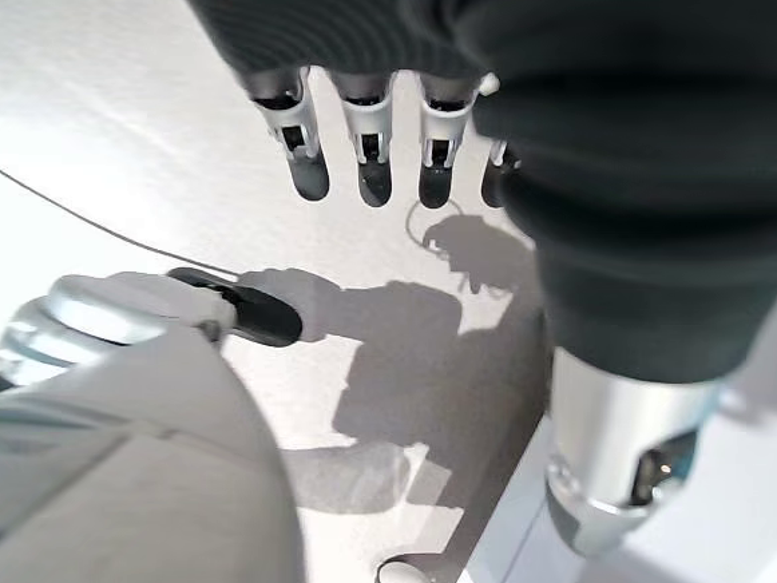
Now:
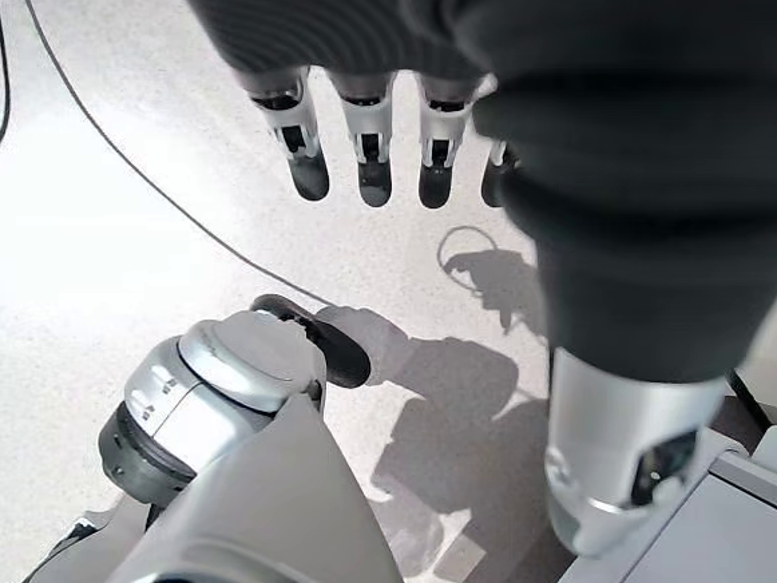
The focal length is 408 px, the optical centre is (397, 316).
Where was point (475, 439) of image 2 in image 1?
[422, 371]
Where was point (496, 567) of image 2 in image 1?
[464, 483]
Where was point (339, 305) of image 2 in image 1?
[257, 266]
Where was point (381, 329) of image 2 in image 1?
[308, 283]
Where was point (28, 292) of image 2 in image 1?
out of view
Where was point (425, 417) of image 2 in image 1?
[370, 361]
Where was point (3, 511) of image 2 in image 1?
out of view
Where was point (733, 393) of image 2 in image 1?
hidden
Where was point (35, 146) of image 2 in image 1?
out of view
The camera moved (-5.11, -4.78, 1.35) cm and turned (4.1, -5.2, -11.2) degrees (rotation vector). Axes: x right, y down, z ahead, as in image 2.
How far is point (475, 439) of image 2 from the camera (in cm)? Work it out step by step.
In image 1: (422, 371)
Lens distortion: small
With the camera's turn undone = (422, 371) rotated by (-4.1, 5.2, 11.2) degrees = (445, 409)
Parallax in x = 445 - 475 = -30 px
Pixels from centre = 445 - 397 = 48 px
Depth = (focal length * move right - pixels from centre * move ahead) / parallax = (408 * (-5.11) - 48 * 1.35) / (-30) = (-2084.88 - 64.8) / (-30) = -2149.68 / (-30) = 71.7 cm
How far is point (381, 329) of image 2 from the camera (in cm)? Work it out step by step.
In image 1: (308, 283)
Lens distortion: small
With the camera's turn undone = (308, 283) rotated by (-4.1, 5.2, 11.2) degrees = (351, 300)
Parallax in x = 351 - 381 = -30 px
Pixels from centre = 351 - 397 = -46 px
Depth = (focal length * move right - pixels from centre * move ahead) / parallax = (408 * (-5.11) - (-46) * 1.35) / (-30) = (-2084.88 - (-62.1)) / (-30) = -2022.78 / (-30) = 67.4 cm
